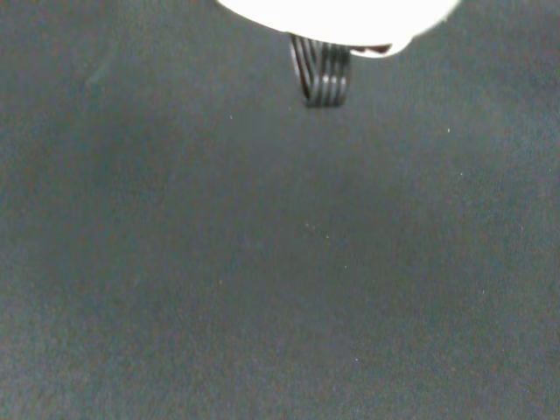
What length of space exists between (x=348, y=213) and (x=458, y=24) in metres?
0.107

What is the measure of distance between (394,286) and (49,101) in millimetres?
184

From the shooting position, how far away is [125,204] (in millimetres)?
247

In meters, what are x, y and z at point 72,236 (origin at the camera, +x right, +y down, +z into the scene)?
(-0.096, 0.012, 0.245)

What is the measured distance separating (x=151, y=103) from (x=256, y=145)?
0.181 ft

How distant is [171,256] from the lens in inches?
9.47

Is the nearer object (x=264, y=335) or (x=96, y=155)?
(x=264, y=335)

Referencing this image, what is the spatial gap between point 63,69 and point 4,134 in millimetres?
42

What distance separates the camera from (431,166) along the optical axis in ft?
0.802

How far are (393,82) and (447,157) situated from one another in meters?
0.044

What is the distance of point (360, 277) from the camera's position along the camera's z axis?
0.770ft

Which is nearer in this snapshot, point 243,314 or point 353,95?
point 243,314

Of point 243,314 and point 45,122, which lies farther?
point 45,122

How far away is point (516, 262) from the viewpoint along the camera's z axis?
0.233 m

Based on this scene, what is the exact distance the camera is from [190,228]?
243mm

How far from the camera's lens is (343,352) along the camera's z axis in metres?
0.228

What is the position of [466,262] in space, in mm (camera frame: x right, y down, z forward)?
(80, 23, 234)

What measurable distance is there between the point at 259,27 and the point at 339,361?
16.2 cm

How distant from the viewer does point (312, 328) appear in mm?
231

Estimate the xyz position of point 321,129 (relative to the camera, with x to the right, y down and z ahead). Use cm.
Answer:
(1.8, -3.8, 25.1)

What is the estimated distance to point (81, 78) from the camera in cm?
26.2
